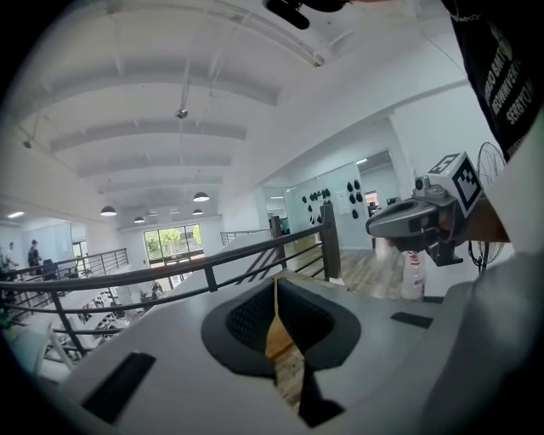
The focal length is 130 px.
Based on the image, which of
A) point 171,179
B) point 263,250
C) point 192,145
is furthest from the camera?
point 171,179

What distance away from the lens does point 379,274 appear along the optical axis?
167.1cm

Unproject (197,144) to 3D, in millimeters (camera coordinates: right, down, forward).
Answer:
(-2225, -2121, 3176)

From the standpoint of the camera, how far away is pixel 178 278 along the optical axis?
6.22 m

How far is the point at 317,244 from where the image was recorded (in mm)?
1580

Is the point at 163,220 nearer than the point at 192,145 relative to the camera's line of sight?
No

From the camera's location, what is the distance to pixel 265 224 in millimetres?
3981

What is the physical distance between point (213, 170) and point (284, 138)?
3.67 m

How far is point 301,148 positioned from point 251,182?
1.84 m

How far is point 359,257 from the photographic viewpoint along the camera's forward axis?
2.58m

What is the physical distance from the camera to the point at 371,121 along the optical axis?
116.2 centimetres

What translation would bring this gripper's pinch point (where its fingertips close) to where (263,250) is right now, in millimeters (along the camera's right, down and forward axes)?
(-92, 245, 1008)

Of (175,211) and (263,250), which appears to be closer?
(263,250)

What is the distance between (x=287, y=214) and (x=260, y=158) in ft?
7.67

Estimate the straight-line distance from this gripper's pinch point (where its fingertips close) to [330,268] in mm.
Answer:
1897

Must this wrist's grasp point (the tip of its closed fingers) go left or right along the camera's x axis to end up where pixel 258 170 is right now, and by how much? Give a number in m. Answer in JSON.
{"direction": "left", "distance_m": 0.362}

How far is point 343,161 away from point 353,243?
7.432ft

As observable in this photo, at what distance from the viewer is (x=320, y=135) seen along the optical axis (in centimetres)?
161.8

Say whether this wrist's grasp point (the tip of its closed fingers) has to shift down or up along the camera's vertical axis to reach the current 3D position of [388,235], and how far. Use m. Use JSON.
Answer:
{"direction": "up", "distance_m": 0.027}

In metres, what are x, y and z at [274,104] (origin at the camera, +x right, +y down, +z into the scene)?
(0.034, -2.345, 2.165)

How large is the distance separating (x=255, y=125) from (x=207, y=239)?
5.47m

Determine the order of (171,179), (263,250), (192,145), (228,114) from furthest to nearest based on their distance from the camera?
1. (171,179)
2. (192,145)
3. (228,114)
4. (263,250)

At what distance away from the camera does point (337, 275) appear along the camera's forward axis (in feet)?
5.71

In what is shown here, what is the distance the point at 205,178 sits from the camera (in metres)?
5.12

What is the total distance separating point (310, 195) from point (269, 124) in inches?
102.44

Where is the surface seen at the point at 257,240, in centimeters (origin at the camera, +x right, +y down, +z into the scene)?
(-33.8, 51.4, 279.2)

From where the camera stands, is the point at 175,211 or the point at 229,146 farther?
the point at 175,211
